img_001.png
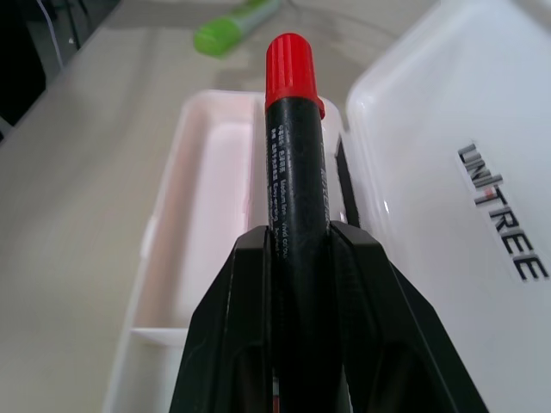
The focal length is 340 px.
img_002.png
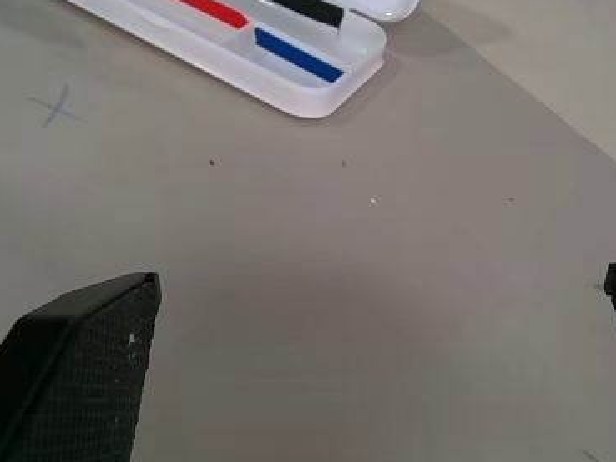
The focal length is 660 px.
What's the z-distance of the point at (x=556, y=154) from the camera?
About 317 millimeters.
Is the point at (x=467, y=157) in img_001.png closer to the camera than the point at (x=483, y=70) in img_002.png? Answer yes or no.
Yes.
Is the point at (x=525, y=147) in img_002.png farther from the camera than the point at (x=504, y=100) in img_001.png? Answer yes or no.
Yes.
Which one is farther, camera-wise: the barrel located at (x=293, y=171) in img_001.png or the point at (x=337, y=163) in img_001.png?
The point at (x=337, y=163) in img_001.png.
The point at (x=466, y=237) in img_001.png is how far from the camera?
About 113 millimeters.
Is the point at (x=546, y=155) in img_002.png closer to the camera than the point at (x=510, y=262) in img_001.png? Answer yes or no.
No.
